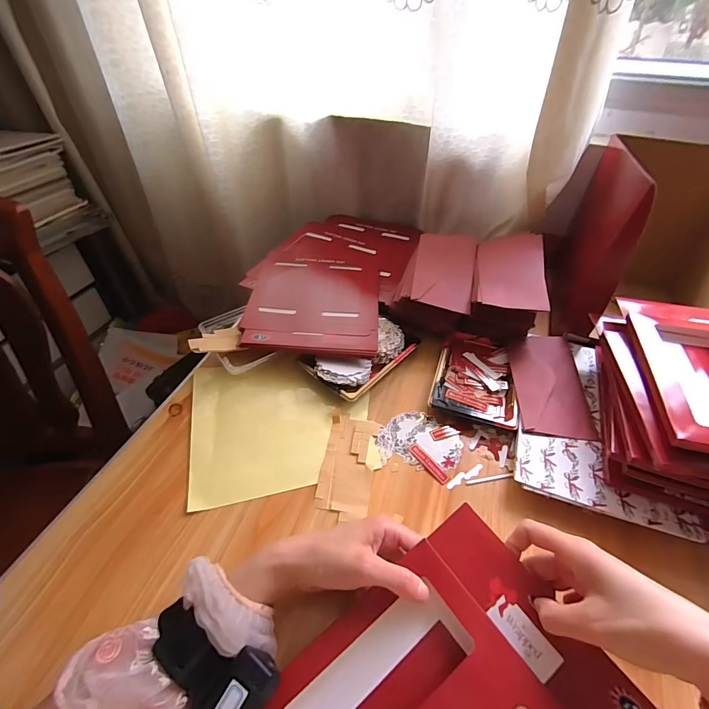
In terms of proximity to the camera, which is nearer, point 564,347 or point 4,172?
point 564,347

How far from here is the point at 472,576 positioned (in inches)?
12.35

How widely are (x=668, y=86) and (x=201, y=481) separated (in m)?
1.001

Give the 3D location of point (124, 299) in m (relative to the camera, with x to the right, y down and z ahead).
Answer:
(-0.746, -0.178, 1.208)

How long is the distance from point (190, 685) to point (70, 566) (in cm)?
19.6

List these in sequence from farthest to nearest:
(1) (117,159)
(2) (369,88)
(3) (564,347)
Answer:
(1) (117,159) → (2) (369,88) → (3) (564,347)

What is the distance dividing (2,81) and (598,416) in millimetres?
1346

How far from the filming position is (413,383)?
547 millimetres

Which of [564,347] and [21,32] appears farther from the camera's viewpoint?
[21,32]

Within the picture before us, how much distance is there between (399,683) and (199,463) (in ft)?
0.985

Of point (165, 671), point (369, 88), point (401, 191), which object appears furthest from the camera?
point (401, 191)

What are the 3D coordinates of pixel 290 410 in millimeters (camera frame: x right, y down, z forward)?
(-88, 76, 509)

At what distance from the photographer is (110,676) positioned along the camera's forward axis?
0.259m

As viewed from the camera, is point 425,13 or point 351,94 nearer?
point 425,13

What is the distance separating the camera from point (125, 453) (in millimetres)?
457

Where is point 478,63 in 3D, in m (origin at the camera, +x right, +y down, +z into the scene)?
(0.186, -0.436, 0.559)

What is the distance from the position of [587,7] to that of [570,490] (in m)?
0.563

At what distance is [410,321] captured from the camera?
59.4 centimetres

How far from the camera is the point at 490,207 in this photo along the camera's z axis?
70.3 centimetres

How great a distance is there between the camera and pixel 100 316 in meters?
1.107

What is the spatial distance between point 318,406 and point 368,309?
0.177m

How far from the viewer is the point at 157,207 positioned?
967 millimetres

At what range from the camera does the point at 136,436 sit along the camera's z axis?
1.550 ft
